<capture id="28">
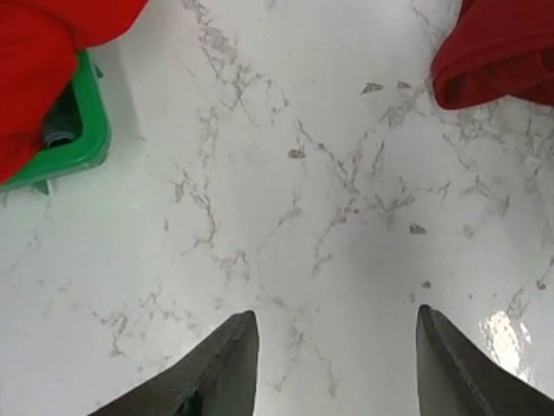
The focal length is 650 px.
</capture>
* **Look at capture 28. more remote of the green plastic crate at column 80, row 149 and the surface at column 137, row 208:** surface at column 137, row 208
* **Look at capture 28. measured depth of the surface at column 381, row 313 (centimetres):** 37.9
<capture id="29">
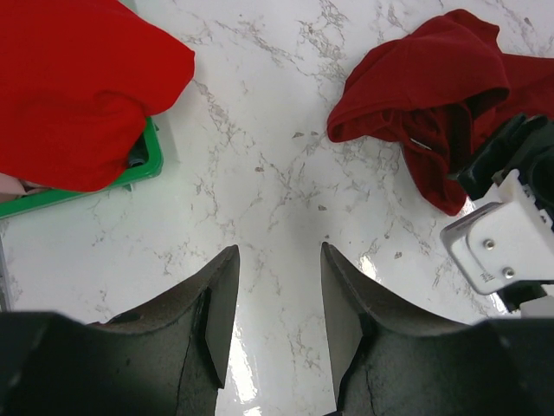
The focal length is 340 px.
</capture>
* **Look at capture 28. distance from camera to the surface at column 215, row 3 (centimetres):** 41.4
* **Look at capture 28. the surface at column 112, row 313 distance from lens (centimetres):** 38.1
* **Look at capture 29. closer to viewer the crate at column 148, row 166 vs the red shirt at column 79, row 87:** red shirt
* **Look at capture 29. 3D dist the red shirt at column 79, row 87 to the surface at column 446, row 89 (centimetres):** 33.9
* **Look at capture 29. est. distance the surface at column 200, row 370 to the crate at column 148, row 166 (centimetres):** 27.7
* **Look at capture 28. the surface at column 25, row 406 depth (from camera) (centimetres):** 37.2
